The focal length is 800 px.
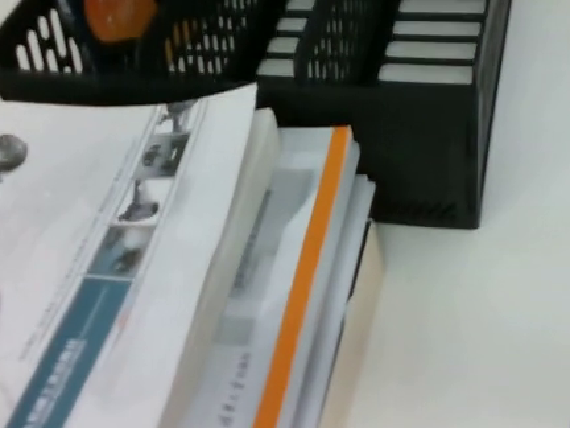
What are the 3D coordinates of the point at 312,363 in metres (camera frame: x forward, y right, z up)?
(0.321, 0.011, -0.060)

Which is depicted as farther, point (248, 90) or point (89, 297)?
point (248, 90)

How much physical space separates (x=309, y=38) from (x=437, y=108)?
7.6 cm

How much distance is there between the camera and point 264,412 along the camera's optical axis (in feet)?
0.936

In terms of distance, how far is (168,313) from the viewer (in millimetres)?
297

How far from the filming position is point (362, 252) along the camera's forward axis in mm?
371

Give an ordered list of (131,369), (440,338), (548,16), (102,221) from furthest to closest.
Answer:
(548,16) > (440,338) > (102,221) > (131,369)

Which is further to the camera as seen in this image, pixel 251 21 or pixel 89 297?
pixel 251 21

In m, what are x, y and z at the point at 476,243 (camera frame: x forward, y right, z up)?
(0.408, 0.099, -0.015)

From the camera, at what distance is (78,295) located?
31.3 centimetres

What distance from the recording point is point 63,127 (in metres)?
0.382

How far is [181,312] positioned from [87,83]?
0.526 ft

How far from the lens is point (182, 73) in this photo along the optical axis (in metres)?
0.463

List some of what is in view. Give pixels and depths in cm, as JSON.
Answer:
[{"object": "stand", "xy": [438, 132], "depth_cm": 36.6}]

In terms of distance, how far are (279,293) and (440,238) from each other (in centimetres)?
12.9

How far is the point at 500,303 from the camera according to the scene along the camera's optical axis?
1.251ft

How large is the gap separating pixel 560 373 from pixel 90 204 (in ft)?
0.714

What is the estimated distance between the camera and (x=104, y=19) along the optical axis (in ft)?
1.538
